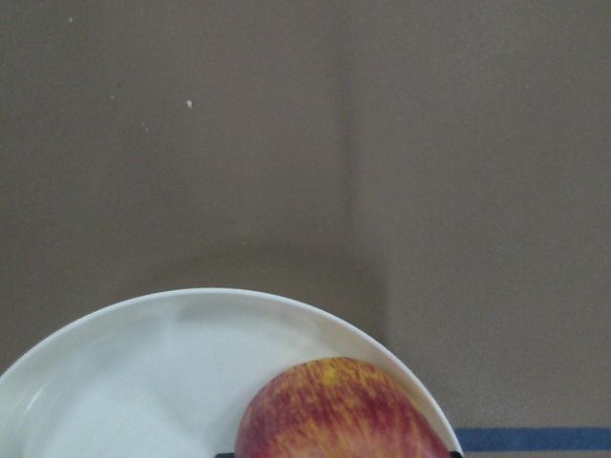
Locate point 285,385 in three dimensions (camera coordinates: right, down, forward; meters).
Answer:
(-0.006, 0.049, 0.141)

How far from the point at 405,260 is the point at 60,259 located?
0.423ft

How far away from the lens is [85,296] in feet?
0.542

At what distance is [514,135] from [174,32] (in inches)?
5.18

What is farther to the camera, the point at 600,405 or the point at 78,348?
the point at 600,405

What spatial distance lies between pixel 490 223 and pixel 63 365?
0.165 meters

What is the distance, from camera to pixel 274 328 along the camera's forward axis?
0.161 m

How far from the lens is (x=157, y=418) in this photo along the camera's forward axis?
16.4 cm

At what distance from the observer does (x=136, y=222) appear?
6.45 inches

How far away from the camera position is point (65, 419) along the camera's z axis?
0.162 m

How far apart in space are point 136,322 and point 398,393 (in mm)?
92

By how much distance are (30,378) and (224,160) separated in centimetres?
10.2

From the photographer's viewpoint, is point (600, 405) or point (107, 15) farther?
point (600, 405)

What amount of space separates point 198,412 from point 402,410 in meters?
0.078

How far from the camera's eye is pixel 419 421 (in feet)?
0.422

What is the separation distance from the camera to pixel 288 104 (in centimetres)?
16.3

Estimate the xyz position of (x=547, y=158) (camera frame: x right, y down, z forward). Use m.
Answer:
(0.093, -0.028, 0.170)

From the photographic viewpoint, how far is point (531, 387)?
6.95 inches

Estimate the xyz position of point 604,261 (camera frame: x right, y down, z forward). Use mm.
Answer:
(118, 12, 174)

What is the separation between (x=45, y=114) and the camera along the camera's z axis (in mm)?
159
